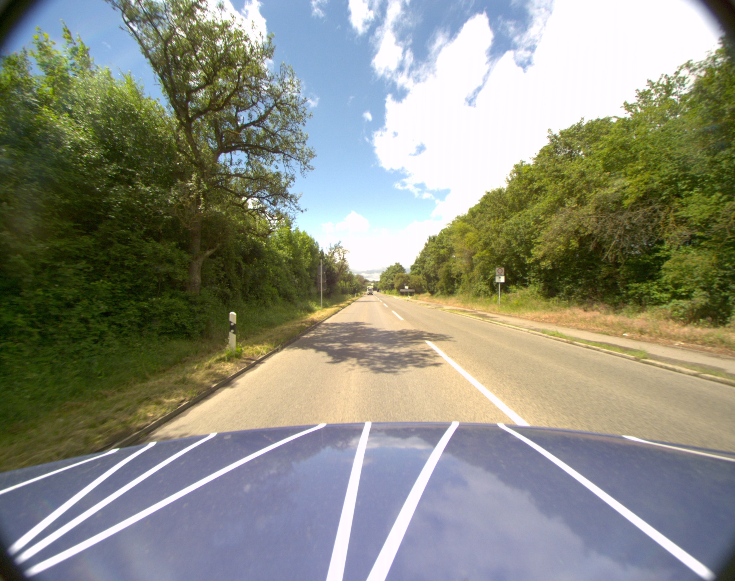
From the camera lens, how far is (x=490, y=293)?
2176 cm

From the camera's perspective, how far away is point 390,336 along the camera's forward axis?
9.17 meters

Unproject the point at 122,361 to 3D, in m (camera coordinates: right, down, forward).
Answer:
(-5.66, 1.57, 5.94)

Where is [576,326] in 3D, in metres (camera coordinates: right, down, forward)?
(8.56, 1.36, 10.64)

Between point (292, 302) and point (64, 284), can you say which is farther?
point (292, 302)

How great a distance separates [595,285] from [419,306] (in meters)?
15.3

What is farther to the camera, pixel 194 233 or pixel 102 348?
pixel 194 233

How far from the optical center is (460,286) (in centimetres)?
3041

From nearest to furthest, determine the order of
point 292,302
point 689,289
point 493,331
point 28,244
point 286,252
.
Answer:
point 28,244
point 689,289
point 493,331
point 292,302
point 286,252

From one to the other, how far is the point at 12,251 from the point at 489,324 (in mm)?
14997

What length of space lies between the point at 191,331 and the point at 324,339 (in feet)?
13.6

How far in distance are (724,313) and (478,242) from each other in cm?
1381

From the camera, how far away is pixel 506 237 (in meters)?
15.8

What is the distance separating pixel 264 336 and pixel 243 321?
2.07 meters

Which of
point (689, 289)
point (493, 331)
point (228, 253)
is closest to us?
point (689, 289)

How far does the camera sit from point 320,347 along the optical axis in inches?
316

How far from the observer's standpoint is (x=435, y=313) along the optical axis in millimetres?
18599

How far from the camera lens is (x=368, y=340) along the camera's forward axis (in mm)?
8803

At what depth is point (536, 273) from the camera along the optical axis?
1752cm

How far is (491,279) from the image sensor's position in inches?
873

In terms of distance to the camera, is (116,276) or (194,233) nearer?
(116,276)

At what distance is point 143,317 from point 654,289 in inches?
660

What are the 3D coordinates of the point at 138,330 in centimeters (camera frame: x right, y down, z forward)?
(-608, 97, 681)
